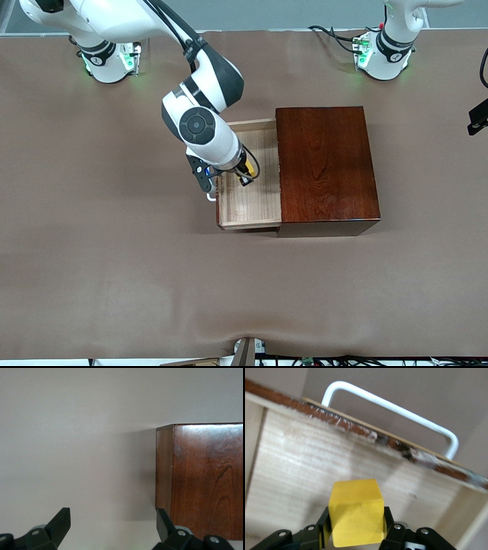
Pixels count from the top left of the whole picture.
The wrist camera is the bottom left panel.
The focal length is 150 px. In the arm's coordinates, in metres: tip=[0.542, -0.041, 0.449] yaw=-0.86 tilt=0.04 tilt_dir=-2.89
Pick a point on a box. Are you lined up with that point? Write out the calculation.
Box: pixel (205, 481)
Spot straight below the gripper: (122, 461)
Error right in the image ~ 0.235 m
Error up in the image ~ -0.031 m
Image right, in the arm's axes = (cos(yaw), sin(yaw)) = (cos(-0.86), sin(-0.86)) = (0.652, -0.758)
Image up, in the arm's axes = (-sin(yaw), cos(yaw)) = (0.758, 0.652)
Move = error right * image right + error up * image up = 0.235 * (0.652, -0.758) + (-0.031) * (0.758, 0.652) = (0.130, -0.198) m
Goal = tip + move = (0.542, -0.041) + (0.130, -0.198) = (0.672, -0.239) m
Length of the move = sqrt(0.130**2 + (-0.198)**2) = 0.237 m
Lined up (within 0.02 m)? 0.237 >= 0.02, so no
